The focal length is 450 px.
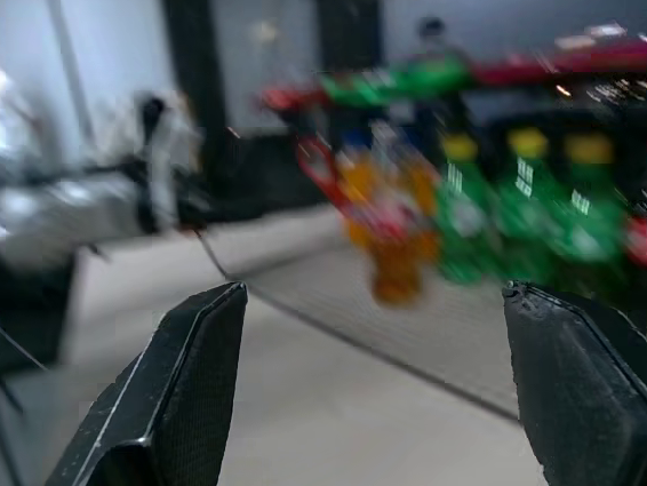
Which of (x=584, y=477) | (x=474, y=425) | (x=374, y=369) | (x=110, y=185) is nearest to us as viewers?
(x=584, y=477)

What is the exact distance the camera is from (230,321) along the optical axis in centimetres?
9.2

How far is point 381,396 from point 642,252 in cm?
22.3

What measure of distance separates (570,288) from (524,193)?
0.09 m

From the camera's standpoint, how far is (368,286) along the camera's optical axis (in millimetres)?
506

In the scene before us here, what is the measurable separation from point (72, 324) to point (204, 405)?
450 mm

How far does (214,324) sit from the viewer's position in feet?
0.27

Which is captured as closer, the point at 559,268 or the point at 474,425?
the point at 474,425

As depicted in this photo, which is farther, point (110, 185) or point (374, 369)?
point (110, 185)

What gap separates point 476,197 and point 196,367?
0.42 meters

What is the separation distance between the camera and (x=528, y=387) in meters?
0.09

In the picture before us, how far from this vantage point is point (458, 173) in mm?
453

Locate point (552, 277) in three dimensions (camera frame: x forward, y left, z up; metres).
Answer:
(0.395, -0.204, -0.031)

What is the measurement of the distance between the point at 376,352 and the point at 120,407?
1.065 feet

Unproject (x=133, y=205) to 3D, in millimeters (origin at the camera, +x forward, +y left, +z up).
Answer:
(438, 184, 36)

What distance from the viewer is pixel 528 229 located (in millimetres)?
406

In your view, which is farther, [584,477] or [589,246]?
[589,246]

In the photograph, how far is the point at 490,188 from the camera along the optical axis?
0.45 meters

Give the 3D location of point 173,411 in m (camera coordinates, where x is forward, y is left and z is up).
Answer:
(0.063, 0.021, -0.024)

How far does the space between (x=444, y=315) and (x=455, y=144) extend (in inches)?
6.63

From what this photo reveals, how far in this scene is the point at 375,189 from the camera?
438 mm

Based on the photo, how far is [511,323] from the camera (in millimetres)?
97

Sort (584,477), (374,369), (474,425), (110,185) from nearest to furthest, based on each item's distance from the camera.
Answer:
(584,477), (474,425), (374,369), (110,185)
